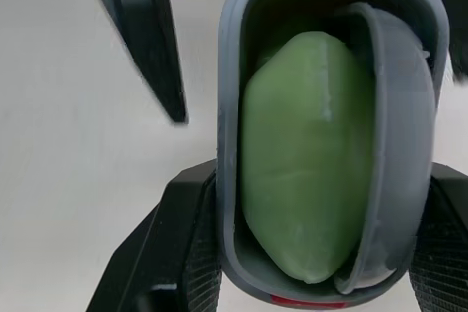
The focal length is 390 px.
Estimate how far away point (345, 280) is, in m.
0.069
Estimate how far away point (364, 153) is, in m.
0.062
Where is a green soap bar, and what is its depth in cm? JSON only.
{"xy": [308, 100], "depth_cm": 6.1}
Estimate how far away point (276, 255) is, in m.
0.069
